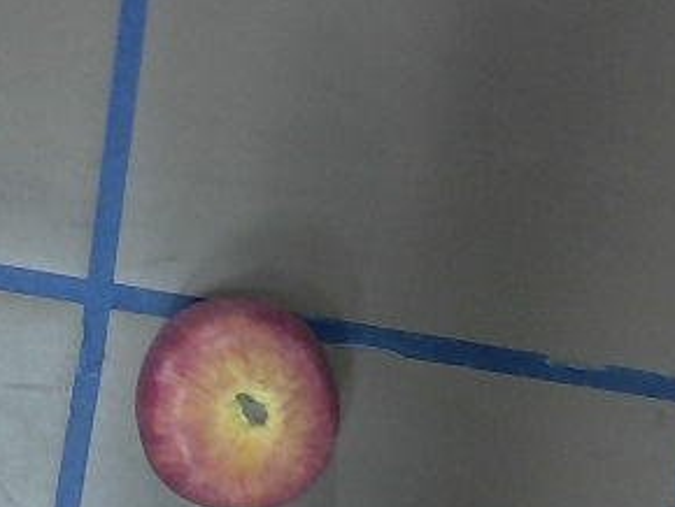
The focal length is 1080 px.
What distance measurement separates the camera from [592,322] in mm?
432

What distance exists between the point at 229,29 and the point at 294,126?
0.143 ft

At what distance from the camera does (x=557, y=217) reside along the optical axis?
16.90 inches

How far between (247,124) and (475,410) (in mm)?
142

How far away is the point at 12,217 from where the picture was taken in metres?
0.41

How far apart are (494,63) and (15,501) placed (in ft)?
0.82

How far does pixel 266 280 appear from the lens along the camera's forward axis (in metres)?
0.42

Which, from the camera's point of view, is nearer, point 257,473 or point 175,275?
point 257,473

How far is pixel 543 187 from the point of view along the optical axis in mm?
428

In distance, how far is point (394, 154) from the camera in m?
0.42

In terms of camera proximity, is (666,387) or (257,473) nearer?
(257,473)

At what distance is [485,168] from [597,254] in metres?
0.06

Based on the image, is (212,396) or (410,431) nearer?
(212,396)

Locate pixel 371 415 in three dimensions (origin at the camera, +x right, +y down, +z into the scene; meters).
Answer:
(0.013, 0.064, 0.424)

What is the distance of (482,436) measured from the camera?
1.409ft

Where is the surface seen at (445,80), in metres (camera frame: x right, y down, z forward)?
(0.040, -0.065, 0.422)

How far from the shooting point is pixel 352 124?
419 millimetres

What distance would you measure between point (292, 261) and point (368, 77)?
0.07 m

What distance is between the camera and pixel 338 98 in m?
0.42

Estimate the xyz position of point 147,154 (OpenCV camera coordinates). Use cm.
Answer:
(-7.2, -3.8, 41.0)

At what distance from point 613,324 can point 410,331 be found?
0.258 feet
